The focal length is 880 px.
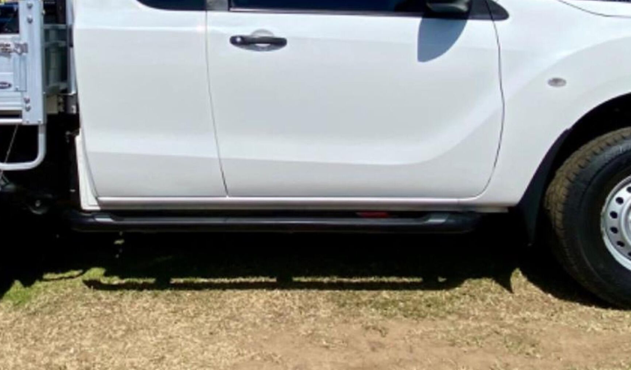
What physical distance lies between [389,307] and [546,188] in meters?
0.96

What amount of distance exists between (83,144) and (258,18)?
1.06m

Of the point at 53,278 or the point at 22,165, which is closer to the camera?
the point at 22,165

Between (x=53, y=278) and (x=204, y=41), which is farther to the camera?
(x=53, y=278)

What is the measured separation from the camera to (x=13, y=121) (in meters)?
3.99

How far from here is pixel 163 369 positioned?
12.6ft

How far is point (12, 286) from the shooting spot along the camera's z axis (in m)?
4.78

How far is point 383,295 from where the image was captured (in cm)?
473

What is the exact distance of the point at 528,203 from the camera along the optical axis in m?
4.48

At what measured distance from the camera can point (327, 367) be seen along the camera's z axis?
3.92 m

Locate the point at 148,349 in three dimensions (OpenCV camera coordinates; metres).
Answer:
(-0.77, 0.75, 4.03)

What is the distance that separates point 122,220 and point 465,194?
168 cm

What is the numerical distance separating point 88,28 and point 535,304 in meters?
2.61

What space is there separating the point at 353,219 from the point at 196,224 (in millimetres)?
767

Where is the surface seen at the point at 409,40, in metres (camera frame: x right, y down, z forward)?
(0.44, -0.69, 4.24)

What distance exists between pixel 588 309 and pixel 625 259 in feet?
1.00

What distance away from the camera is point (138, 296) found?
15.3 feet

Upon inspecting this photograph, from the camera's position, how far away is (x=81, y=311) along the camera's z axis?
4.44 m

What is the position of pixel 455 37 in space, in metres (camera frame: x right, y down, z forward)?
(0.65, -0.70, 4.26)

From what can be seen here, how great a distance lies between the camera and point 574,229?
4.43 m
